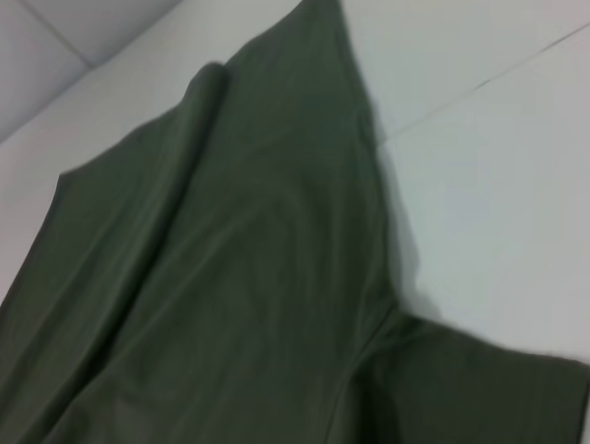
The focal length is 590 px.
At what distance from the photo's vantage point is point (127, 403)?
391mm

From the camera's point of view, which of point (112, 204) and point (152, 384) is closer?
point (152, 384)

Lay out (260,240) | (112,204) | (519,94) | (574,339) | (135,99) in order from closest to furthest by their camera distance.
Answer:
(574,339) < (519,94) < (260,240) < (112,204) < (135,99)

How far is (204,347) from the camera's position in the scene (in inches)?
14.89

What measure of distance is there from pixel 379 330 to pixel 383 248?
0.05 meters

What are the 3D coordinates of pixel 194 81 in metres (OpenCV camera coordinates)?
(-0.104, -0.146, 0.626)

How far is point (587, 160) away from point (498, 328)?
0.09 m

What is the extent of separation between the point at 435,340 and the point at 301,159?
0.20 metres

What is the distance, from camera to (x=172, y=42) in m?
0.84

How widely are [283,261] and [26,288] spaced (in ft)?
1.21

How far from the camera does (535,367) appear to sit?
240 millimetres

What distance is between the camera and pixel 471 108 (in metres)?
0.36

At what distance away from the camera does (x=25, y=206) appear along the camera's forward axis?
0.80 metres

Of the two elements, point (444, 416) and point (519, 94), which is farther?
point (519, 94)

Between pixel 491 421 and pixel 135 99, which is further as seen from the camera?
pixel 135 99

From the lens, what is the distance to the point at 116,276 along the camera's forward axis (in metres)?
0.51

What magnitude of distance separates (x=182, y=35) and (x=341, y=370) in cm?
65.1

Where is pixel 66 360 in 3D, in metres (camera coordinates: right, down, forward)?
(-0.181, 0.110, 0.479)

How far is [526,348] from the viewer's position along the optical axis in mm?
246

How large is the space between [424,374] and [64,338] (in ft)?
1.14

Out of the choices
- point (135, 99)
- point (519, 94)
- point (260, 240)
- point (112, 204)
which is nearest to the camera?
point (519, 94)

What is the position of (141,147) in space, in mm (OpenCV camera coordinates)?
(-169, -82, 663)

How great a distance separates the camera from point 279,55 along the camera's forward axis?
22.87 inches
